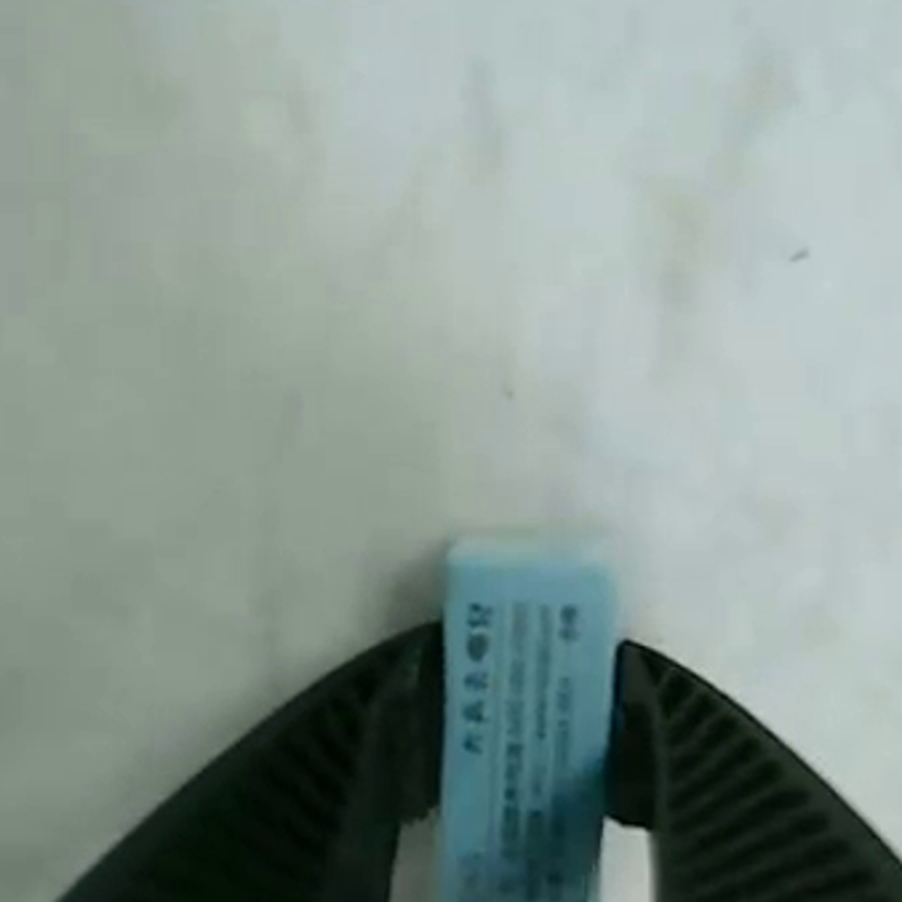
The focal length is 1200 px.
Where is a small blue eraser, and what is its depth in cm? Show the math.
Location: (527, 825)
Edge pixels: (441, 826), (601, 834)
Apparent size = sqrt((601 - 441)**2 + (834 - 826)**2) = 160 px
True size ~ 1.6 cm
Distance = focal length * true size / apparent size = 1200 * 1.6 / 160 = 12.0 cm
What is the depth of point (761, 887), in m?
0.09
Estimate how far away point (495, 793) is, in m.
0.12
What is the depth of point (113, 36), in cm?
12.5
